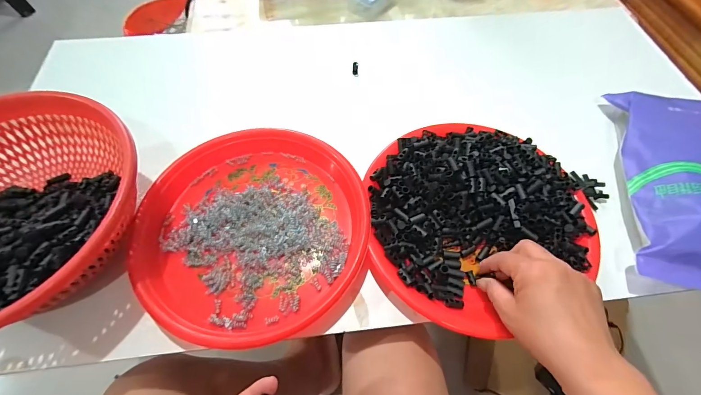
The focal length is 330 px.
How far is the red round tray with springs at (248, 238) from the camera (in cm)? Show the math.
Opposite edges: (131, 238), (368, 238)
Physical size ≈ 26.9 cm
Apparent size = 368 - 131 = 237 px
Depth = focal length * physical size / apparent size = 330 * 26.9 / 237 = 37.5 cm
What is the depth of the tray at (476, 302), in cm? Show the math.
Opposite edges: (369, 236), (600, 236)
Physical size ≈ 26.4 cm
Apparent size = 600 - 369 = 231 px
Depth = focal length * physical size / apparent size = 330 * 26.4 / 231 = 37.7 cm
